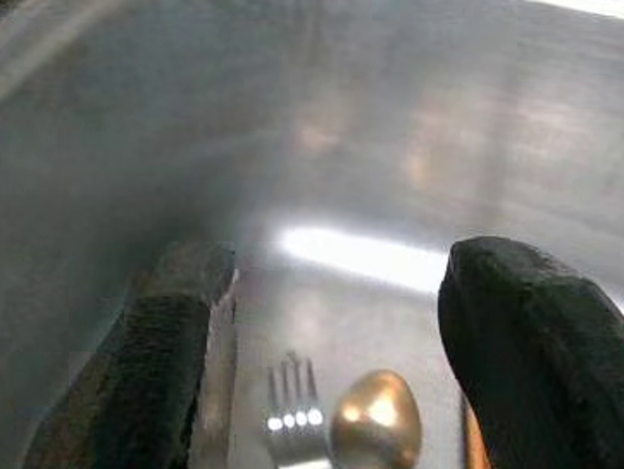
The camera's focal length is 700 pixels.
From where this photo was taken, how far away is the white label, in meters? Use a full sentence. There isn't a white label in this view.
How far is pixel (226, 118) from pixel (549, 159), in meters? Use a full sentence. The actual distance between pixel (226, 118) and pixel (549, 159) is close to 0.150 m.
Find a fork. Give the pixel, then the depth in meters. (305, 447), 0.326 m
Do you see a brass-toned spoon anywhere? yes
